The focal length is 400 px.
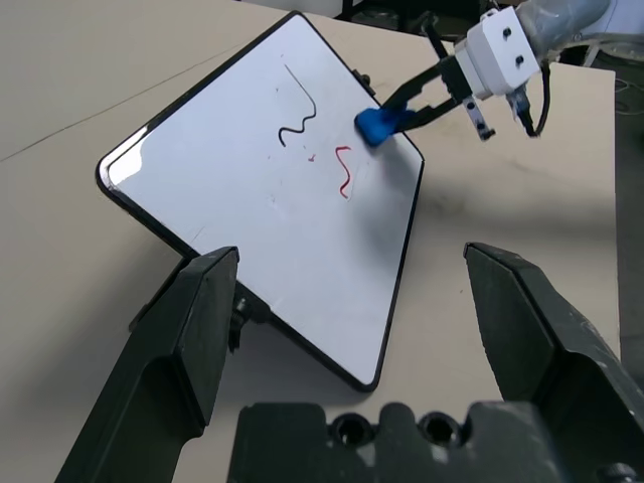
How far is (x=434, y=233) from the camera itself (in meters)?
0.154

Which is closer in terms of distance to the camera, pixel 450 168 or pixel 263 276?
pixel 263 276

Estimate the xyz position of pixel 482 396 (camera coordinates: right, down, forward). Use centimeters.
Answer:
(4.4, 4.3, 11.0)

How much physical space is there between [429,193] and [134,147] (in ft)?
0.403

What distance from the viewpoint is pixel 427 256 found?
0.479 feet

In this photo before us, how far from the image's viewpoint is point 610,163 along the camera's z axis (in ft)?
0.633

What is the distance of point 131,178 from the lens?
3.07 inches

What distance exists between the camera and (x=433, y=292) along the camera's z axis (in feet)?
0.442

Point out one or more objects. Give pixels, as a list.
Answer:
- red squiggle (341,168)

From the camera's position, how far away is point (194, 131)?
94mm

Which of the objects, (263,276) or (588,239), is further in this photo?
(588,239)

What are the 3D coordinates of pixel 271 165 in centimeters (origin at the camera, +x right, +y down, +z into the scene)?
(-1.4, -2.1, 10.8)

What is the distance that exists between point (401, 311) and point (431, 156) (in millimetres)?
91

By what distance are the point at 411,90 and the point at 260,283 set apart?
96 mm

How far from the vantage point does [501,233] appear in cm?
15.5

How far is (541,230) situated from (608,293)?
1.27 inches

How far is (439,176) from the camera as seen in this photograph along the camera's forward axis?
0.179m

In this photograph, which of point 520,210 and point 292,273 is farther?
point 520,210
